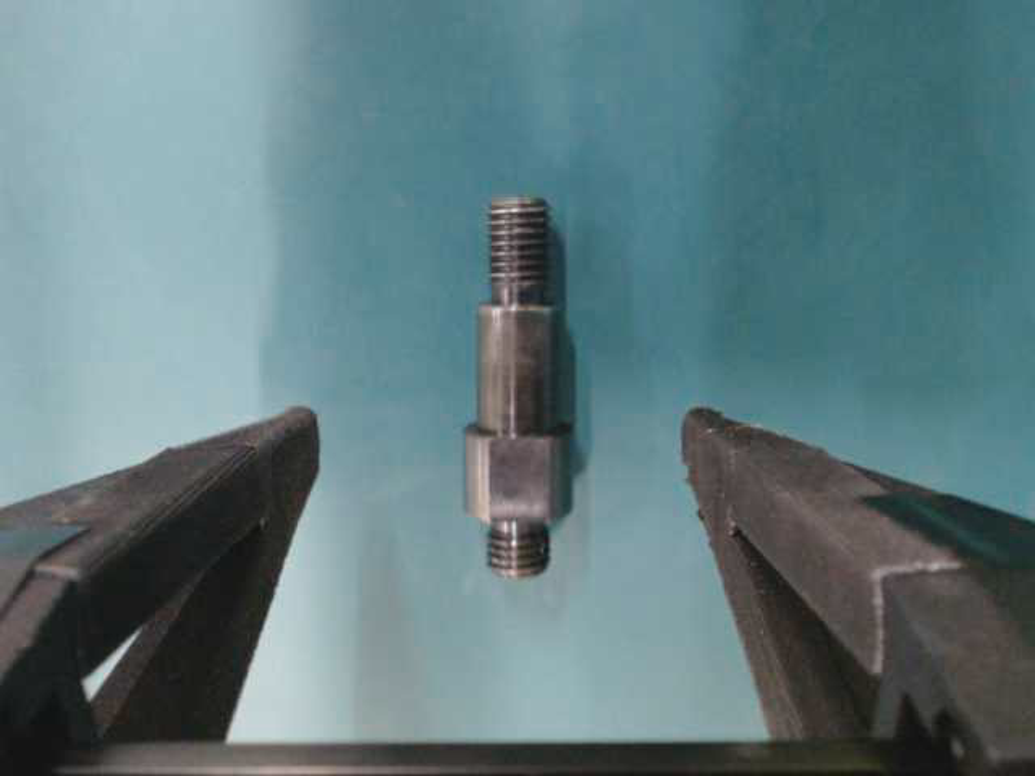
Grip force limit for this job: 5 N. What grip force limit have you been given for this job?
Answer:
The grip force limit is 5 N.
Estimate the physical length of the shaft at column 519, row 383 from the picture. Tell me briefly.
Answer:
67 mm or so.
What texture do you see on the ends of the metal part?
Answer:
Both ends have ridged screw threads.
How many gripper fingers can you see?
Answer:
Two fingers
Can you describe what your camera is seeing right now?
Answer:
A metal part with threaded ends lies on a blue-green surface between two dark gripper fingers.
